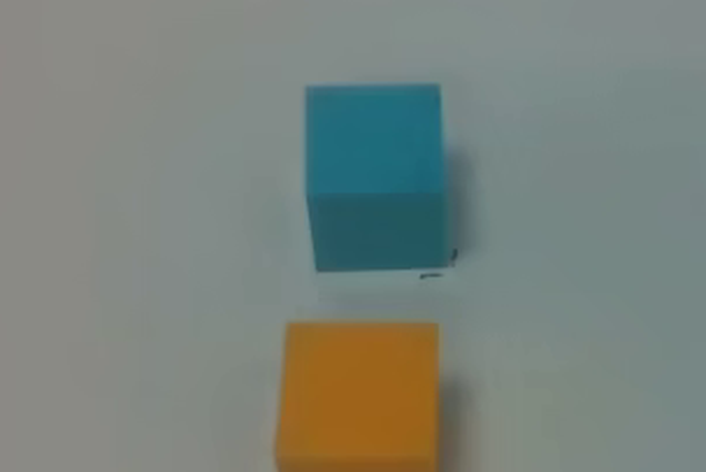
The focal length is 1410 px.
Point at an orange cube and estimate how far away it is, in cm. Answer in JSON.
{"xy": [358, 419], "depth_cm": 36.1}
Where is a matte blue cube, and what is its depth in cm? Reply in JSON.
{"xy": [372, 140], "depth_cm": 41.4}
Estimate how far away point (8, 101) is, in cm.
46.7
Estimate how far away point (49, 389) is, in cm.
40.7
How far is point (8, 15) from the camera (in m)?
0.49
